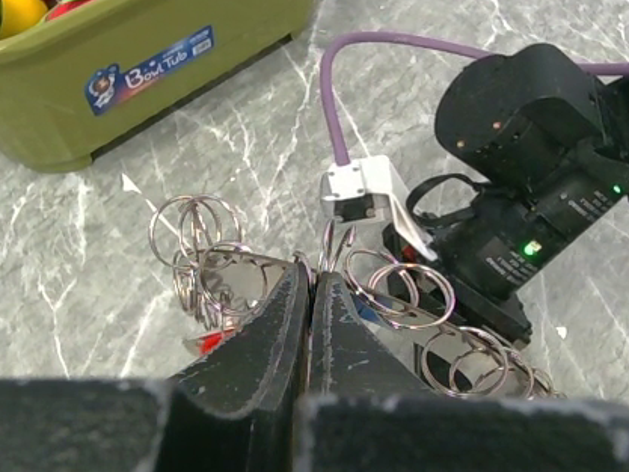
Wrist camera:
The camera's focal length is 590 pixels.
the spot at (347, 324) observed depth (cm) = 10.4
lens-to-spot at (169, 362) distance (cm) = 45.2
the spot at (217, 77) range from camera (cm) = 58.7
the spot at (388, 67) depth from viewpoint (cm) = 59.7
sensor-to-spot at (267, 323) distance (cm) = 10.5
